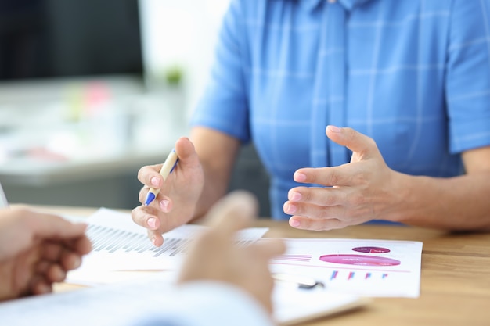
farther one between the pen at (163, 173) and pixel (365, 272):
the pen at (163, 173)
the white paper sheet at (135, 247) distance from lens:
1.11 m
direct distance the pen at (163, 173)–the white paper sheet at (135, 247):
0.09 m
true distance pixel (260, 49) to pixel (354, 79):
0.14 m
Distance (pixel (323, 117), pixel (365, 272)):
0.40 m
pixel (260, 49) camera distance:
1.42 m
